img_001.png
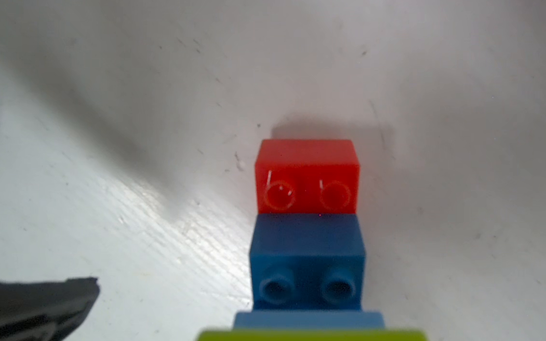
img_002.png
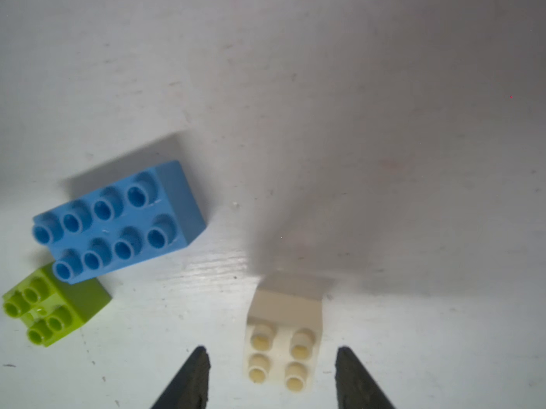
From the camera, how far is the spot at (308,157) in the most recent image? about 10.7 centimetres
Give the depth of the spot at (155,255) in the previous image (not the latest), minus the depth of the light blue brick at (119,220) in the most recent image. 2.6 centimetres
